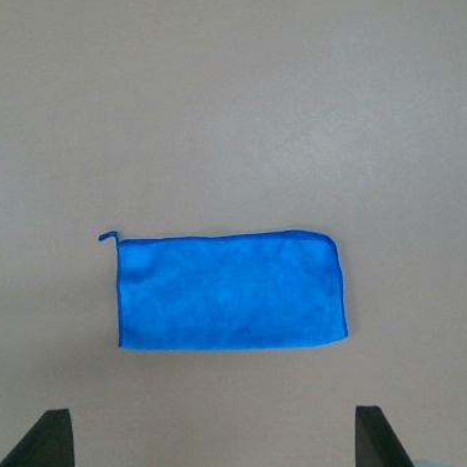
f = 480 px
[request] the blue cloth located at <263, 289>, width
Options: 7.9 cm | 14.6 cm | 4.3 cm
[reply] 14.6 cm
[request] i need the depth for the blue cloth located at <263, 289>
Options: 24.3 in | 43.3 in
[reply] 24.3 in
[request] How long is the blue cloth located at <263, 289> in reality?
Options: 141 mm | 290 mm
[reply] 290 mm
